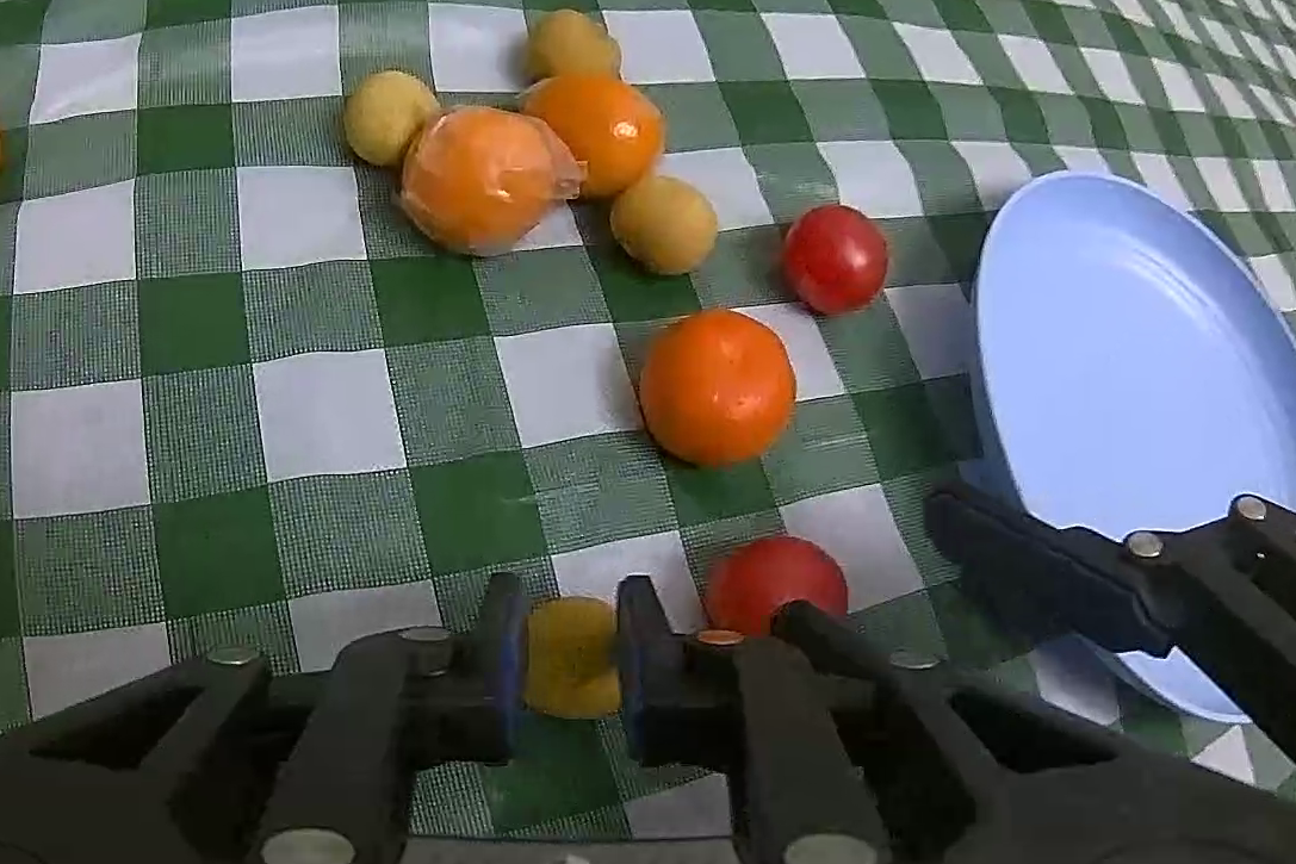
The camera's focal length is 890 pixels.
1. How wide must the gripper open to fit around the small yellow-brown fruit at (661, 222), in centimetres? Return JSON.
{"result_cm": 2.9}
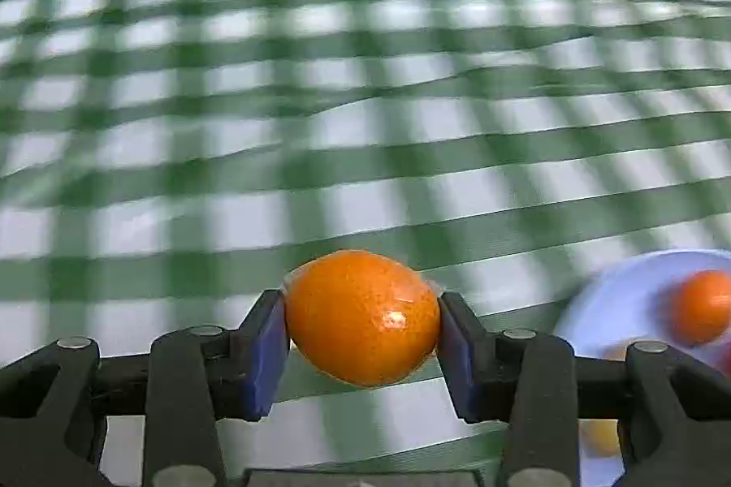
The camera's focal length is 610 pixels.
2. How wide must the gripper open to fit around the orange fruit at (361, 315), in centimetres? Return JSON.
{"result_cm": 3.8}
